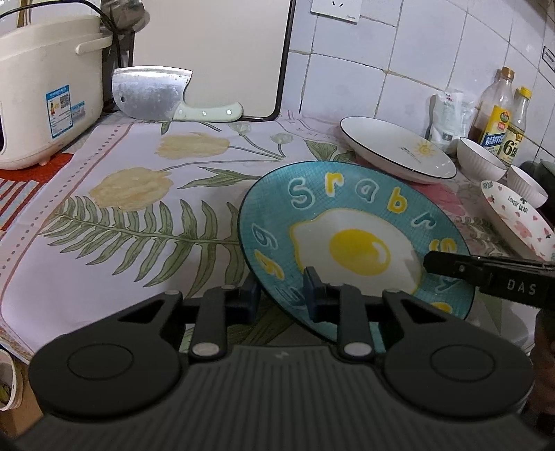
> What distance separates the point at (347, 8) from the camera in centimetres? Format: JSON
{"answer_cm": 33.8}
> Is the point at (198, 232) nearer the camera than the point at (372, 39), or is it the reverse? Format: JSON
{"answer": "point at (198, 232)"}
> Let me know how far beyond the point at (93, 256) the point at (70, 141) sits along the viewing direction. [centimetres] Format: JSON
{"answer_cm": 12.5}
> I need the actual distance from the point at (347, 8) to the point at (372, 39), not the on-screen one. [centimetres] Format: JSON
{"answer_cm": 7.7}
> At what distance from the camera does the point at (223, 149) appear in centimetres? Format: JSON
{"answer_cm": 33.0}
